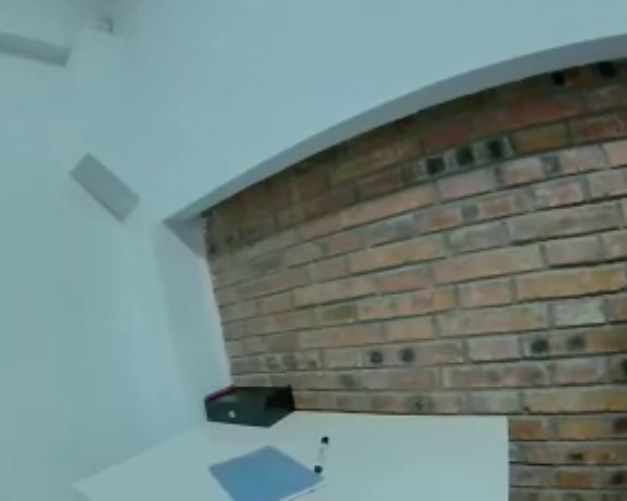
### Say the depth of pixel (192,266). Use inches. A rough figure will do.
I'd say 41 inches.

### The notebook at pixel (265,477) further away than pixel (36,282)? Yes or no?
No.

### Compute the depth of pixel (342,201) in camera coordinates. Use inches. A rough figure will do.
The camera is 35 inches from pixel (342,201).

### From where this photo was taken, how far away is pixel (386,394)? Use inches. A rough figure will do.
Depth: 31 inches.

